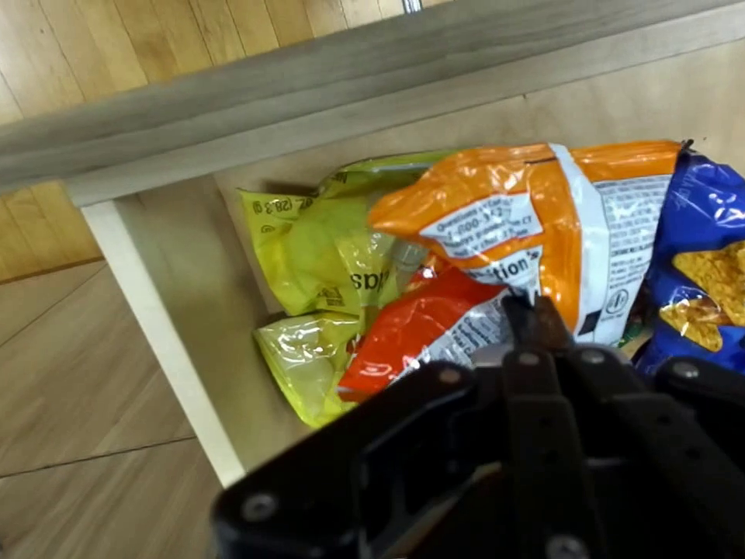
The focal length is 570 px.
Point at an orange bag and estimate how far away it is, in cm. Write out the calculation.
Pixel: (535, 214)
Opposite edges: (413, 185), (651, 248)
Size in the image = √((651 − 413)² + (248 − 185)²) = 246 px
True size ≈ 7.4 cm
Distance = focal length × true size ÷ size in the image = 570 × 7.4 ÷ 246 = 17.1 cm
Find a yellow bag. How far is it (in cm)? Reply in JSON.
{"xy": [301, 342], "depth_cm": 29.2}
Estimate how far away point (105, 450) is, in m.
0.428
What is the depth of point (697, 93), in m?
0.267
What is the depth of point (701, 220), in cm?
23.5
